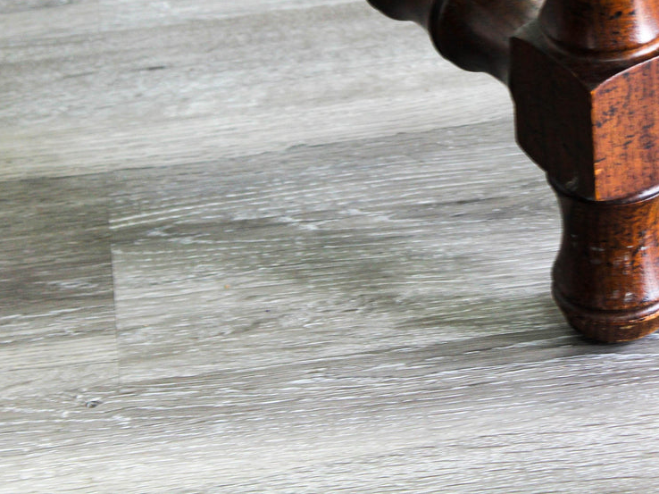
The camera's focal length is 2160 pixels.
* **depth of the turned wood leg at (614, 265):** 72.2 centimeters
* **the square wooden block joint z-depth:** 68.0 centimeters
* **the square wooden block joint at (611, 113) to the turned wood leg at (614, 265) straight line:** 6.6 centimeters
